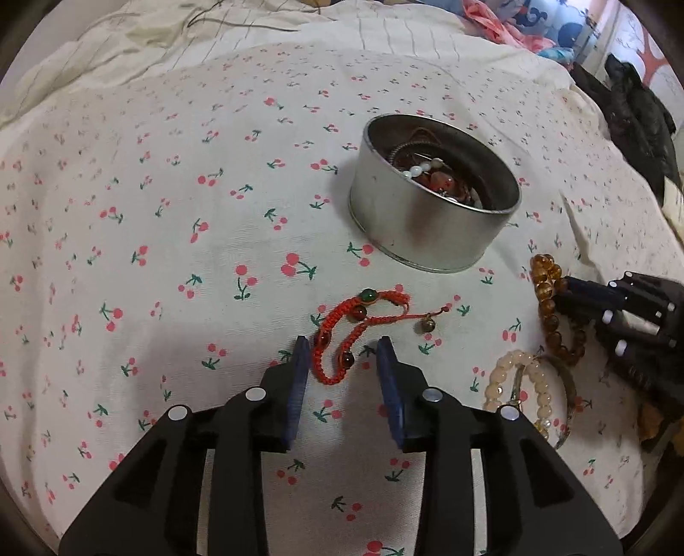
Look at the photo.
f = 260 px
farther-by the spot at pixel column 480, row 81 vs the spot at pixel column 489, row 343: 172 millimetres
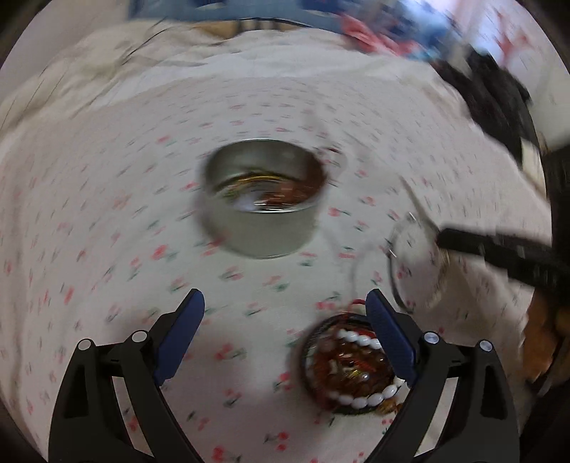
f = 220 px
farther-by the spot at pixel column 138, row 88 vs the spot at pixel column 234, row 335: 213 millimetres
